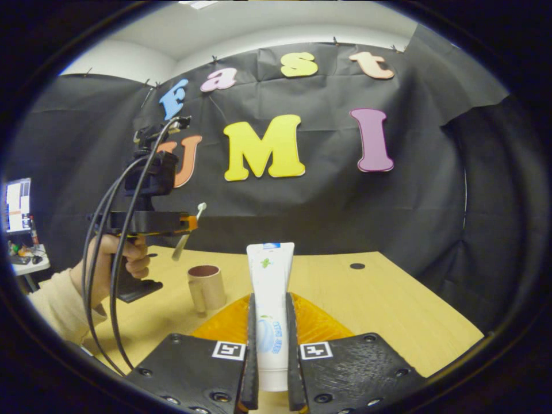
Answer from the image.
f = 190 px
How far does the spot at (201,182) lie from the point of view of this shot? Roughly 83.0 cm.
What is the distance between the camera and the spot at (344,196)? Roughly 66.6 cm.
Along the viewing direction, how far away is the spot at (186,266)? About 58.3 cm from the camera.
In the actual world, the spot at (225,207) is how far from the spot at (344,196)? Around 49.9 cm, point to point.
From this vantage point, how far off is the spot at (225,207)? Roughly 79.1 cm from the viewpoint.
